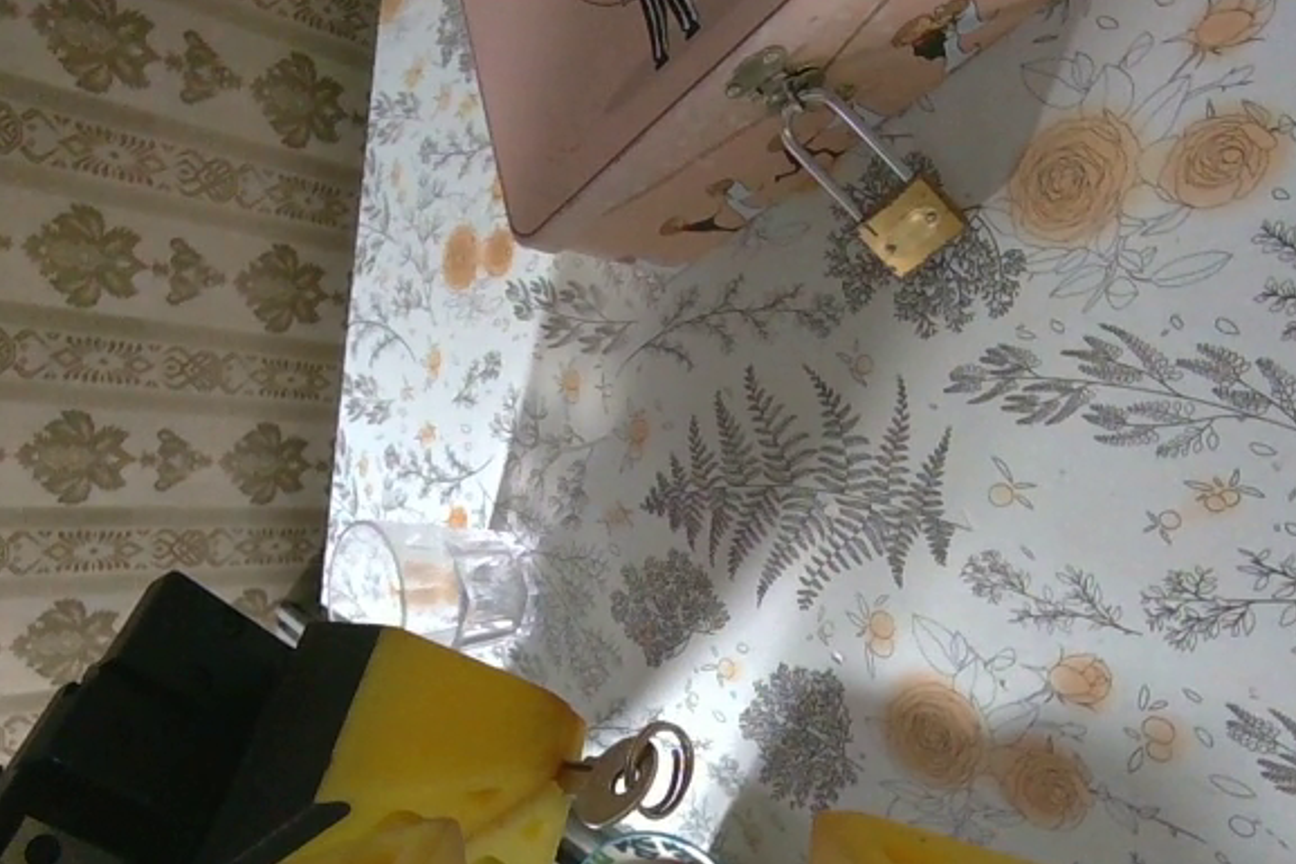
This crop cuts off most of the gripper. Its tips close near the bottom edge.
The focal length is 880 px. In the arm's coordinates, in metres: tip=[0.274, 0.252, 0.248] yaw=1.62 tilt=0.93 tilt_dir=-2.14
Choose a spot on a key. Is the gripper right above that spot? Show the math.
Key: pixel (621, 770)
Going straight down, the gripper lands at: (1226, 659)
Offset right in the picture ≈ -0.032 m
Offset up in the picture ≈ -0.001 m
Picture right, in the arm's axes = (cos(yaw), sin(yaw)) = (cos(1.62), sin(1.62)) = (-0.049, 0.999)
Picture up, in the arm's axes = (-sin(yaw), cos(yaw)) = (-0.999, -0.049)
Move = offset right · picture right + offset up · picture up = -0.032 · (-0.049, 0.999) + (-0.001) · (-0.999, -0.049) = (0.003, -0.032) m
Goal = tip + move = (0.274, 0.252) + (0.003, -0.032) = (0.277, 0.220) m
Distance to move = √(0.003² + (-0.032)²) = 0.032 m
Lined up (within 0.02 m)? 0.032 ≥ 0.02, so no
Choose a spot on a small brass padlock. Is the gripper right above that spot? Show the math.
Small brass padlock: pixel (910, 221)
Going straight down, the gripper lands at: (1226, 659)
Offset right in the picture ≈ -0.082 m
Offset up in the picture ≈ 0.146 m
Picture right, in the arm's axes = (cos(yaw), sin(yaw)) = (cos(1.62), sin(1.62)) = (-0.049, 0.999)
Picture up, in the arm's axes = (-sin(yaw), cos(yaw)) = (-0.999, -0.049)
Move = offset right · picture right + offset up · picture up = -0.082 · (-0.049, 0.999) + 0.146 · (-0.999, -0.049) = (-0.142, -0.089) m
Goal = tip + move = (0.274, 0.252) + (-0.142, -0.089) = (0.132, 0.163) m
Distance to move = √((-0.142)² + (-0.089)²) = 0.168 m
Lined up (within 0.02 m)? 0.168 ≥ 0.02, so no
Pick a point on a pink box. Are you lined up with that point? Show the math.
Pink box: pixel (665, 99)
Going straight down, the gripper lands at: (1226, 659)
Offset right in the picture ≈ -0.133 m
Offset up in the picture ≈ 0.186 m
Picture right, in the arm's axes = (cos(yaw), sin(yaw)) = (cos(1.62), sin(1.62)) = (-0.049, 0.999)
Picture up, in the arm's axes = (-sin(yaw), cos(yaw)) = (-0.999, -0.049)
Move = offset right · picture right + offset up · picture up = -0.133 · (-0.049, 0.999) + 0.186 · (-0.999, -0.049) = (-0.179, -0.142) m
Goal = tip + move = (0.274, 0.252) + (-0.179, -0.142) = (0.095, 0.110) m
Distance to move = √((-0.179)² + (-0.142)²) = 0.228 m
Lined up (within 0.02 m)? 0.228 ≥ 0.02, so no
